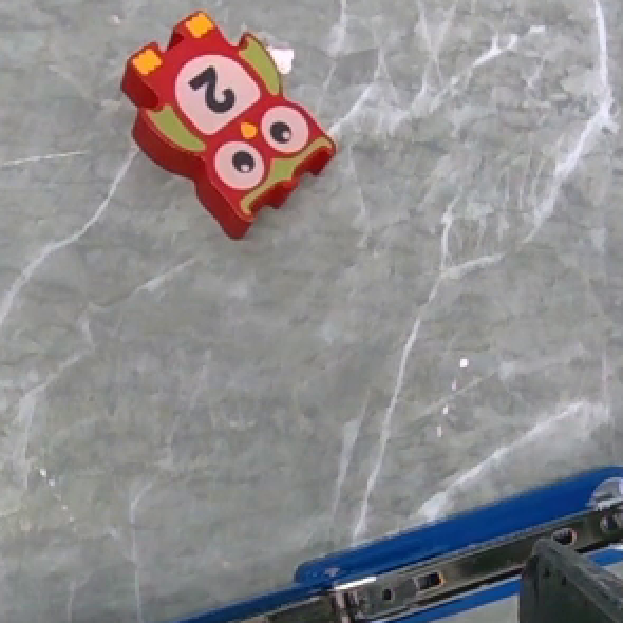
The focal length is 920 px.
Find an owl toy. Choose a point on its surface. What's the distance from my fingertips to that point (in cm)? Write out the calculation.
Where the fingertips would meet: at (251, 552), depth ≈ 14.9 cm
Owl toy: at (220, 131), depth ≈ 31.8 cm
Forward = object depth - fingertip depth = 31.8 - 14.9 = 16.9 cm
Right of the fingertips ≈ -1.8 cm
Down from the fingertips ≈ -12.7 cm
Distance = √(forward² + right² + down²) = √(16.9² + (-1.8)² + (-12.7)²) = 21.2 cm
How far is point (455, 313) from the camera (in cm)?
35.9
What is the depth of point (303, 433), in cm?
33.3
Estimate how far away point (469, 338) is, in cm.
35.9
